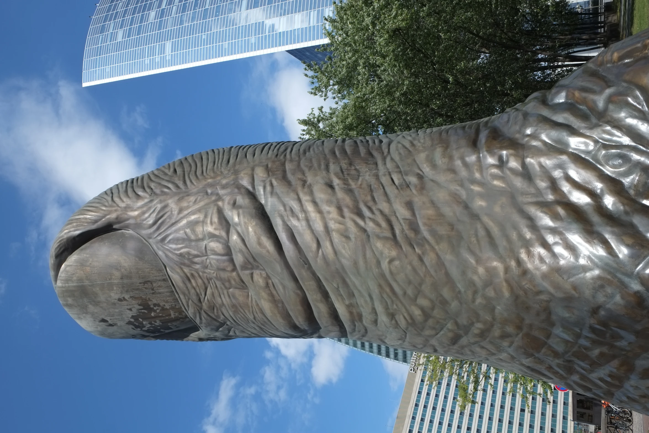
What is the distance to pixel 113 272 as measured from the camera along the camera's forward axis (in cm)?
256

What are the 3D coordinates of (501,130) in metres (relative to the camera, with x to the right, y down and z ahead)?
(0.77, -0.37, 2.09)

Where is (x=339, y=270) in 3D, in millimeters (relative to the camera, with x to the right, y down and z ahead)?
(67, 247, 2193)

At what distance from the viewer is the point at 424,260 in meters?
2.03

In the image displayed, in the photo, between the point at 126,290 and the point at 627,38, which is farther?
the point at 126,290

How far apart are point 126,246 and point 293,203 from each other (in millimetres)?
976

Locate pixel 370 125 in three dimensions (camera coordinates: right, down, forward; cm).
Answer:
(157, -313, 1653)

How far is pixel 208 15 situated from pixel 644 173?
59514 mm

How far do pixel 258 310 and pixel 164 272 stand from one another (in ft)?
1.81

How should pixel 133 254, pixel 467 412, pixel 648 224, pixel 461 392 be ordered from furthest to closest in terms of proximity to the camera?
pixel 467 412 > pixel 461 392 > pixel 133 254 > pixel 648 224

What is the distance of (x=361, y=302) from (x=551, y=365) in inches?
33.8

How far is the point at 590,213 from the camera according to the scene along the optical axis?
5.69ft

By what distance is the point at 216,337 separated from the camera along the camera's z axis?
292cm

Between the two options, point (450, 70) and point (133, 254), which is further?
point (450, 70)

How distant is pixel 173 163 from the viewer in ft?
9.02

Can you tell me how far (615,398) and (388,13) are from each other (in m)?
13.5

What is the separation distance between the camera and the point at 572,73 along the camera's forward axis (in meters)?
2.06

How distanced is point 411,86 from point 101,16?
198ft

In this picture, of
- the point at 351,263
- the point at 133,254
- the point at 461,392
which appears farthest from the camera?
the point at 461,392

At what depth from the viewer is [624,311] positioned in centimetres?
169

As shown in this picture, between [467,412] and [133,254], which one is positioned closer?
[133,254]

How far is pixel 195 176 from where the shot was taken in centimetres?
258

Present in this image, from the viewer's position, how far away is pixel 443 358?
545 inches
